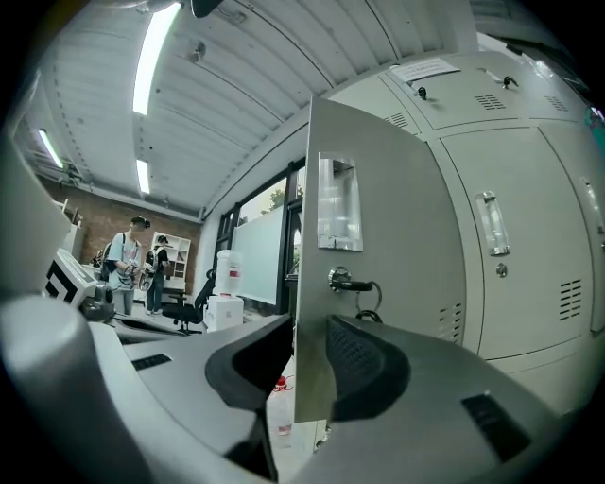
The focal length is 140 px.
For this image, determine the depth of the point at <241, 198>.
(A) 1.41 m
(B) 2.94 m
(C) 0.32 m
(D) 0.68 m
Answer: (B) 2.94 m
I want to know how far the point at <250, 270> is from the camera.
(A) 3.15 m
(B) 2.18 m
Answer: (B) 2.18 m
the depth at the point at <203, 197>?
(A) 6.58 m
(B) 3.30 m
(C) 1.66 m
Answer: (B) 3.30 m
